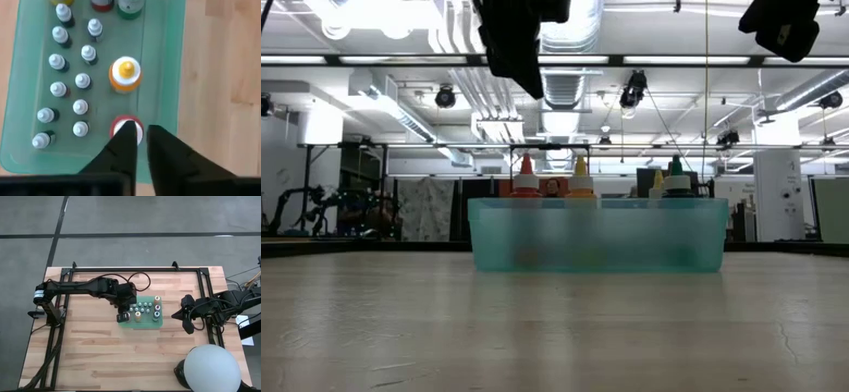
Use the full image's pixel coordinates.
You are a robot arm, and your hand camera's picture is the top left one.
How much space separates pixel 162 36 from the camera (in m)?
0.306

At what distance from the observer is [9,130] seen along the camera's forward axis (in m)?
0.284

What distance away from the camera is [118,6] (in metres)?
0.284

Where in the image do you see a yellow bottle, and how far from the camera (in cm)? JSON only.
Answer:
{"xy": [124, 74], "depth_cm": 19.9}

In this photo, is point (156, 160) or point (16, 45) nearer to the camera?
point (156, 160)

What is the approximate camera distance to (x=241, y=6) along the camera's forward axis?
317 millimetres

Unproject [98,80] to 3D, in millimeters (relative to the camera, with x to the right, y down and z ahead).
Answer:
(-44, -24, 297)

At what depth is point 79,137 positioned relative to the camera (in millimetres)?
291

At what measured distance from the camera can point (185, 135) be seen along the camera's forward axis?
0.302 meters

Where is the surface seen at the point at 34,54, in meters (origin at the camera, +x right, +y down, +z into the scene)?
(-0.133, -0.059, 0.290)

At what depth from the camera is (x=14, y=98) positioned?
0.939 feet

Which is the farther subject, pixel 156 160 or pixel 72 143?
pixel 72 143

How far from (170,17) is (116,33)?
81 millimetres

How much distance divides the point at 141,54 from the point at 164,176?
0.796 ft

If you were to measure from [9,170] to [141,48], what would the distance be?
0.791 feet

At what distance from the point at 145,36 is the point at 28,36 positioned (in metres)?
0.163

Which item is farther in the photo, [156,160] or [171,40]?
[171,40]

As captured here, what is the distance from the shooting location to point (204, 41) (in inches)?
12.22
